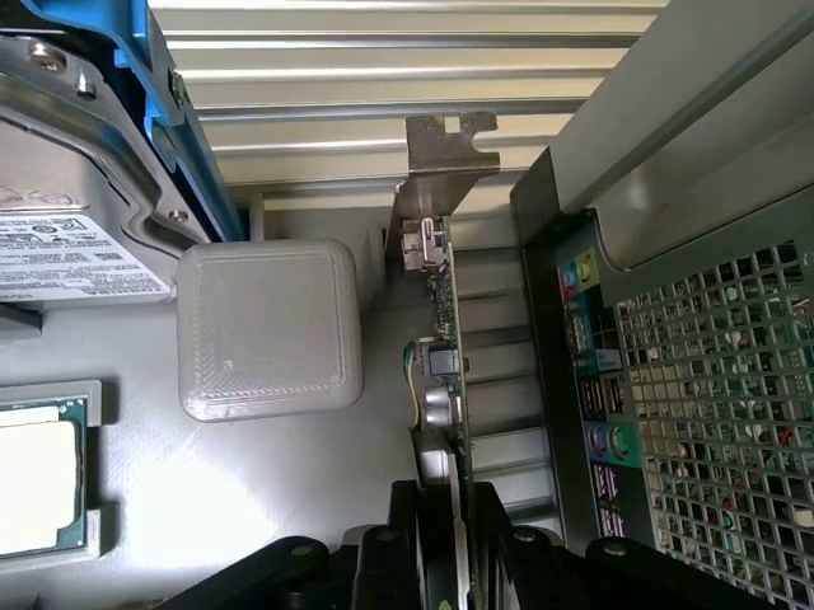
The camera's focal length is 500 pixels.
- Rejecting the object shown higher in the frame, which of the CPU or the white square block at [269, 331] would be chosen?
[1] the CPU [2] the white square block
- 1
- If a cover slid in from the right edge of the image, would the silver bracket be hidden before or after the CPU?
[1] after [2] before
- 2
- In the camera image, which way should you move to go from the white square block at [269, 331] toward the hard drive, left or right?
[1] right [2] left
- 2
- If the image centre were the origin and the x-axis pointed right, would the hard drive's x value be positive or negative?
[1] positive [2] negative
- 2
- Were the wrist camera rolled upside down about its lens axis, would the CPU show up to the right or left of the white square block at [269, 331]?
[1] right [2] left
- 1
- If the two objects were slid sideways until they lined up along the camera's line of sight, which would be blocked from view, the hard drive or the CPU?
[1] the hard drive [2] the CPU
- 2
